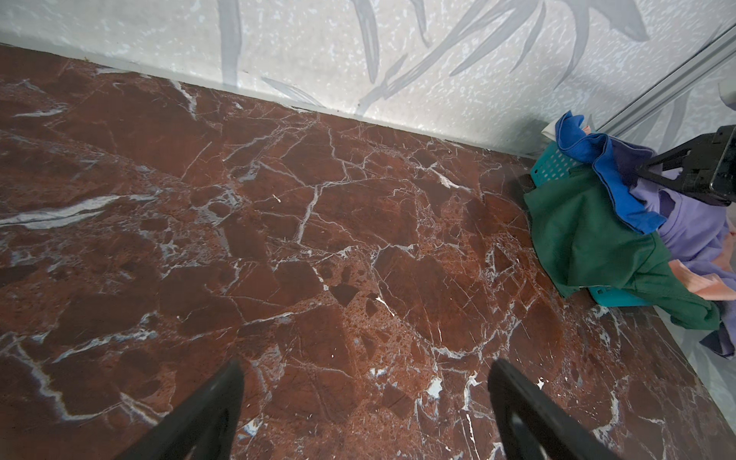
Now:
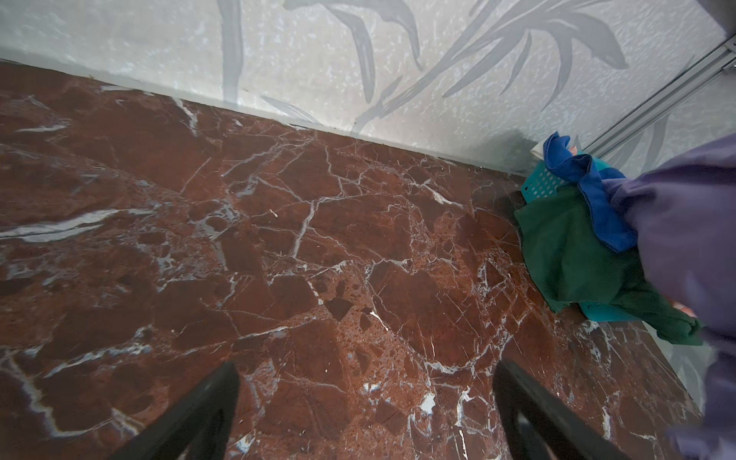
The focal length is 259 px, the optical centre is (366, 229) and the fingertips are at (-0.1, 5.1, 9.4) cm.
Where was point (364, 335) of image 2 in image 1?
[370, 321]
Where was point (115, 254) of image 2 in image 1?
[117, 240]
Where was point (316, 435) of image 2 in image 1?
[323, 419]
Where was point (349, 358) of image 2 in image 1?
[356, 343]
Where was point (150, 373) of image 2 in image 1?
[156, 358]
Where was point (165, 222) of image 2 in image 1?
[167, 208]
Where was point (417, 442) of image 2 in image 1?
[424, 426]
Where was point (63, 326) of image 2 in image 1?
[69, 312]
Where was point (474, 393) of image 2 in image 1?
[481, 378]
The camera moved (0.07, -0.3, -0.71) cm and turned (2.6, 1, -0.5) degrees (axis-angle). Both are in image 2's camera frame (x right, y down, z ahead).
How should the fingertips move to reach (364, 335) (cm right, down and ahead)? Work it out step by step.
Match in image 1: (370, 321)
Lens distortion: small
With the camera's turn undone = (370, 321) rotated by (-2.6, -1, 0.5) degrees = (365, 334)
Disparity in x = 365 - 364 = 1 px, too small to triangulate
Depth by eye ≈ 27.6 cm
Right of the camera ≈ -0.3 cm
Down from the camera ≈ 10.6 cm
From the fingertips = (right, down, depth) - fingertips = (-0.3, 10.6, 27.6) - (-0.1, 5.1, 9.4) = (-0.2, 5.5, 18.2) cm
Between the fingers? no
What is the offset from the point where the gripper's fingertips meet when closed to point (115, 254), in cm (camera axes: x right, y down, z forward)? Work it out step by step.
Match in image 1: (117, 240)
Lens distortion: small
With the camera's turn undone = (117, 240) rotated by (-2.6, -1, 0.5) degrees = (107, 250)
Disparity in x = 107 - 115 = -8 px, too small to triangulate
Depth by eye ≈ 22.3 cm
Right of the camera ≈ -21.8 cm
Down from the camera ≈ 2.0 cm
From the fingertips = (right, down, depth) - fingertips = (-21.8, 2.0, 22.3) - (-0.1, 5.1, 9.4) = (-21.7, -3.1, 12.9) cm
Between the fingers? no
